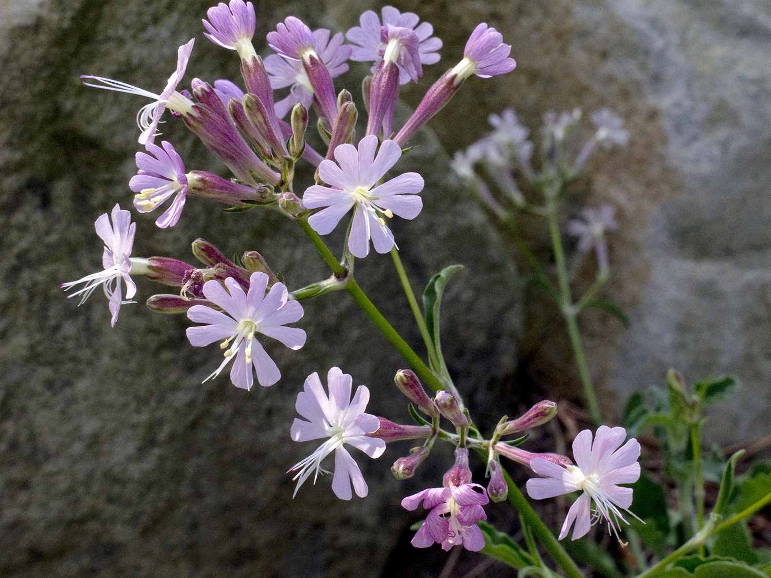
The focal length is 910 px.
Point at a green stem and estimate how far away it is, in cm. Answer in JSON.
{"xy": [570, 315], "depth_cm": 23.2}
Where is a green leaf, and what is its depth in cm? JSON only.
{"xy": [434, 311], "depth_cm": 14.0}
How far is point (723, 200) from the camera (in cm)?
23.3
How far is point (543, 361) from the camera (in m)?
0.26
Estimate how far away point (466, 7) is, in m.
0.24
